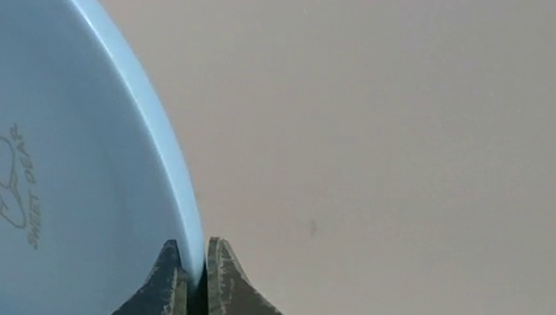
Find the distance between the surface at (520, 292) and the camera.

36.2 cm

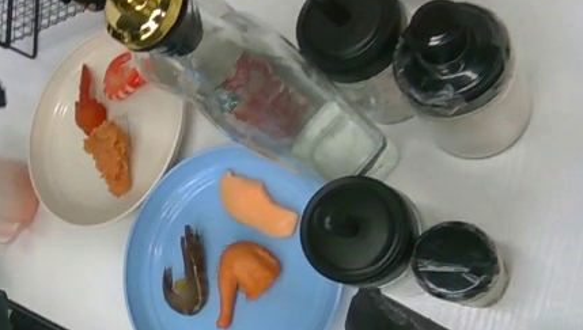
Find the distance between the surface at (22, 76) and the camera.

65.8 cm

